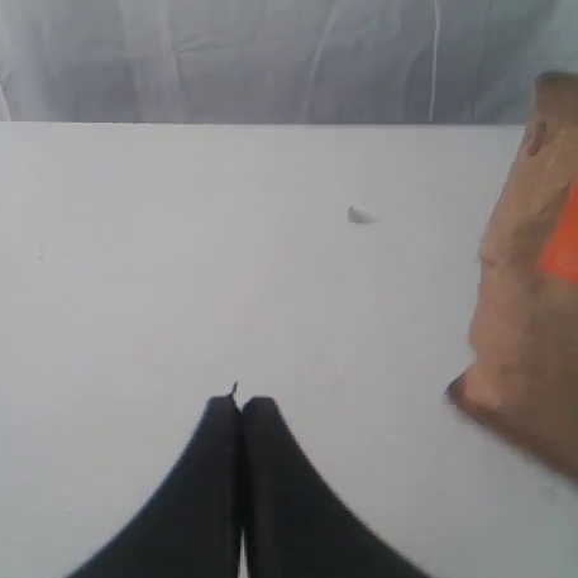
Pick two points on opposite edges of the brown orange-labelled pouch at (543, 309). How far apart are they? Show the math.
Actual size ≈ 18.4 cm
Opposite edges: (543, 76), (543, 459)
Size in pixels = 459 - 76 = 383 px
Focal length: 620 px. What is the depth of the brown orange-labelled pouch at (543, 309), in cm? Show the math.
Depth = focal length * actual size / size in pixels = 620 * 18.4 / 383 = 29.8 cm
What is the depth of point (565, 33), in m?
0.69
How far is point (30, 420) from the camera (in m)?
0.34
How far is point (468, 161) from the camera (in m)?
0.62
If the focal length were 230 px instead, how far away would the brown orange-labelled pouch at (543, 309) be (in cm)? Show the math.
Depth = focal length * actual size / size in pixels = 230 * 18.4 / 383 = 11.0 cm
